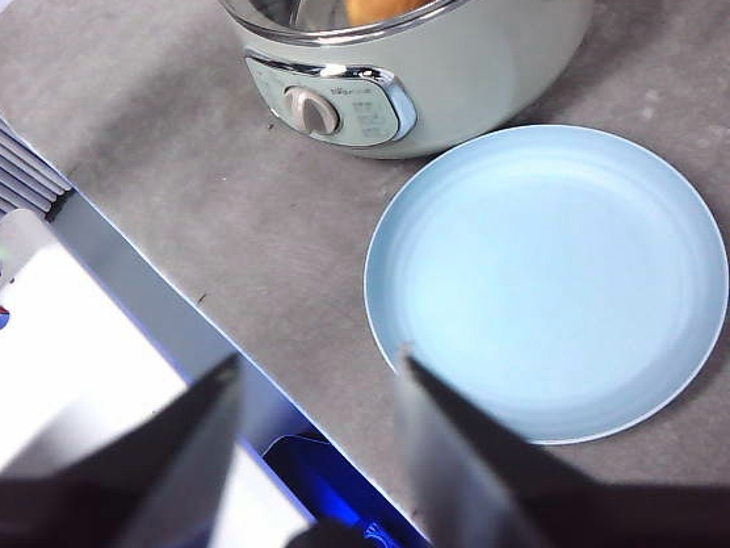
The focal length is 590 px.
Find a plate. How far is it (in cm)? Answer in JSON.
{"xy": [546, 275], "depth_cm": 36.4}
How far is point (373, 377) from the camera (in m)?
0.38
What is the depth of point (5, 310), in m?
0.52
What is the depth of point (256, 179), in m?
0.49
